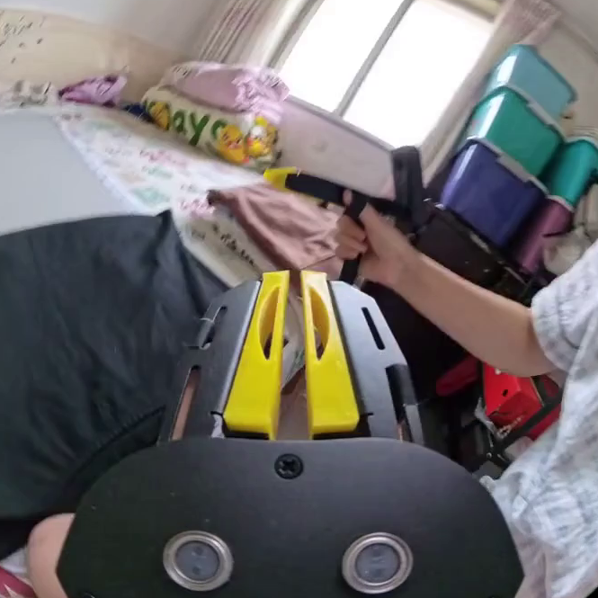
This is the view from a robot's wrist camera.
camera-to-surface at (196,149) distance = 1.39 meters
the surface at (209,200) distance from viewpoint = 0.70 meters
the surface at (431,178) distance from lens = 1.37 meters
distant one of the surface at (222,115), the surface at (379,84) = the surface at (379,84)
